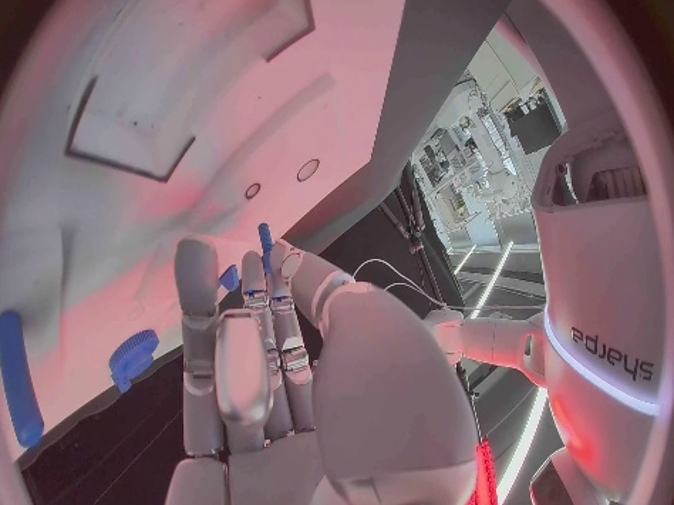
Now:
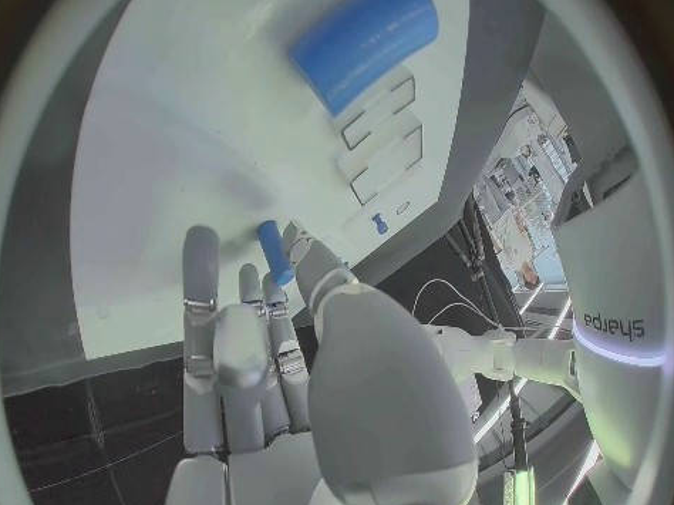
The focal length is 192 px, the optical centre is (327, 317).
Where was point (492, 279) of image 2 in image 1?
[432, 251]
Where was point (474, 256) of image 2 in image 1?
[412, 228]
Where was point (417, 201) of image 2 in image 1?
[336, 158]
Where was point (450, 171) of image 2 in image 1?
[389, 113]
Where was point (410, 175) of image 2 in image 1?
[310, 103]
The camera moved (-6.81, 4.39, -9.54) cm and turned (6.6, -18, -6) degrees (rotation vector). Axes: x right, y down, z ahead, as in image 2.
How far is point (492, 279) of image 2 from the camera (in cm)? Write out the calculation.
Match in image 1: (432, 251)
Lens distortion: too large to triangulate
Depth by eye ≈ 113.0 cm
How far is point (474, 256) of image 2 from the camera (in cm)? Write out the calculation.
Match in image 1: (412, 228)
Lens distortion: too large to triangulate
Depth by eye ≈ 61.8 cm
